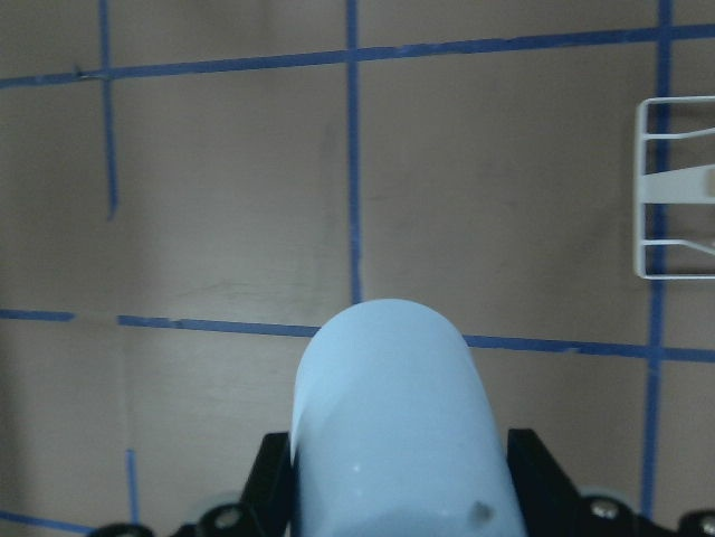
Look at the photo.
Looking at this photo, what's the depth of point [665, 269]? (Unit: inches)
15.5 in
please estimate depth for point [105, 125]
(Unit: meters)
0.503 m
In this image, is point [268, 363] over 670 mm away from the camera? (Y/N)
N
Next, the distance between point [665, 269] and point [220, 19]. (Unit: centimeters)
42.5 cm
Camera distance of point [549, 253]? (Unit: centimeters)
41.4 cm
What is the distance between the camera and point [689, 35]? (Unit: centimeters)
37.3 cm
